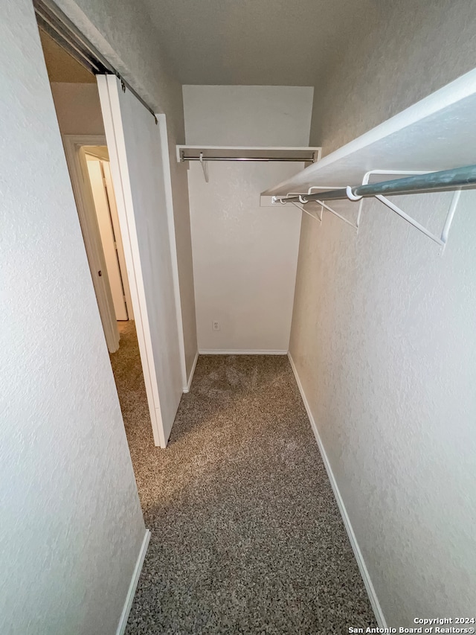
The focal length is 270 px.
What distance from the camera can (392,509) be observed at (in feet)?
3.35

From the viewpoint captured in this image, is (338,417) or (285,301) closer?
(338,417)

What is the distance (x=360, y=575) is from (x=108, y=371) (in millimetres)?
1455

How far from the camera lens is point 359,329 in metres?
1.30

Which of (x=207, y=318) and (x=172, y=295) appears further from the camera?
(x=207, y=318)

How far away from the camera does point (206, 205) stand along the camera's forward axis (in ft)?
7.91

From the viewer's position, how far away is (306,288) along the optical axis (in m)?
2.29

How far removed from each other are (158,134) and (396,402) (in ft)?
6.14

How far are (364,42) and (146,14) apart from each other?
102cm

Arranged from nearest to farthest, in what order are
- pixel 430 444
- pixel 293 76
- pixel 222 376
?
pixel 430 444, pixel 293 76, pixel 222 376

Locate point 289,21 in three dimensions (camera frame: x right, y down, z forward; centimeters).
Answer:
(26, -146, 132)

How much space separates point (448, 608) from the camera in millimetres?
751

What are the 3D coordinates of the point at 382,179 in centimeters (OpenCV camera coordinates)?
(50, -47, 92)

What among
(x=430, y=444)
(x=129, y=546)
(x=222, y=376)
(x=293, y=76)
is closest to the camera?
(x=430, y=444)

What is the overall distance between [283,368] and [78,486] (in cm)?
220

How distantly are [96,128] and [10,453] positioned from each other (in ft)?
7.92

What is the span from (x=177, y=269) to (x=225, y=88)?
57.0 inches

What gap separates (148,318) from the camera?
1470 mm

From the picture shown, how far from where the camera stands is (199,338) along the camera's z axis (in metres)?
2.94

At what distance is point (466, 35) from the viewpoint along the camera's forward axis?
71cm

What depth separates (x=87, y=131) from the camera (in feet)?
6.89

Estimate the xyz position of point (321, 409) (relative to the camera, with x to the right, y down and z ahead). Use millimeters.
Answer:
(581, 635, 1862)

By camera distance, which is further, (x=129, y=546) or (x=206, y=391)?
(x=206, y=391)
